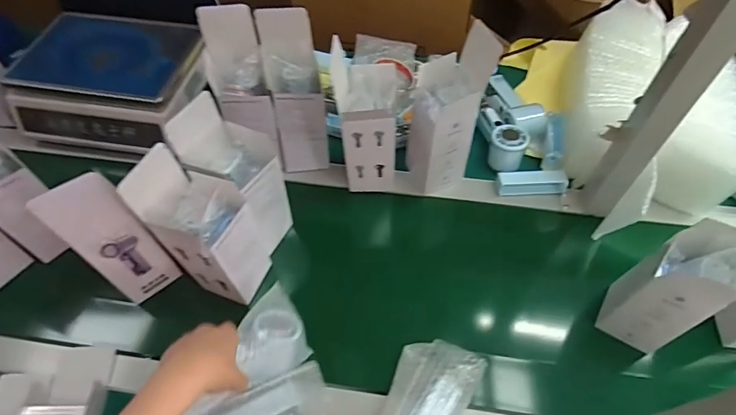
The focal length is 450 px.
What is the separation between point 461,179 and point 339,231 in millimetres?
252

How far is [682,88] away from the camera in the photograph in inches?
19.12

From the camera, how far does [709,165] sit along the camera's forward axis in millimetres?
584

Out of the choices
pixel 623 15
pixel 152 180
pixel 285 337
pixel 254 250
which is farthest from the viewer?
pixel 623 15

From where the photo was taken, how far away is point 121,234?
0.527 m

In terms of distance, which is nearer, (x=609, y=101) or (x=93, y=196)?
(x=93, y=196)

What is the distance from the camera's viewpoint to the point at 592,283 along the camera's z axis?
73.8 centimetres

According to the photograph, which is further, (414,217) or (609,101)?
(414,217)

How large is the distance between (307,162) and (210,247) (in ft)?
0.911

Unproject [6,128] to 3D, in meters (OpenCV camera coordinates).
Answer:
(-0.594, -0.130, 0.737)

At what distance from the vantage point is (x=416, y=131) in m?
0.668

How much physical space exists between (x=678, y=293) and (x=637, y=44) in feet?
1.390

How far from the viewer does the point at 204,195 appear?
0.498m

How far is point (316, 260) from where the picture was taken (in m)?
0.828

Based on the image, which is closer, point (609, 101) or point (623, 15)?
point (609, 101)

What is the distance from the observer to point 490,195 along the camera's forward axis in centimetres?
70.9

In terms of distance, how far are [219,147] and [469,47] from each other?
0.340 metres

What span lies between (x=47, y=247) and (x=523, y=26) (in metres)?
1.591

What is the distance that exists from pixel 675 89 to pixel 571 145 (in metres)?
0.200

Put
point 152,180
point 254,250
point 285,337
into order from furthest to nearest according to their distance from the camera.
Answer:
point 254,250, point 285,337, point 152,180

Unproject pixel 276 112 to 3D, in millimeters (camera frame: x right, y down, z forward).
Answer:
(-129, -134, 637)

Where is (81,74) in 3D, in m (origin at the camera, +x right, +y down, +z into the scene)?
(-0.471, -0.219, 0.738)

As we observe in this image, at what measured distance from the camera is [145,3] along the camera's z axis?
97.1 centimetres
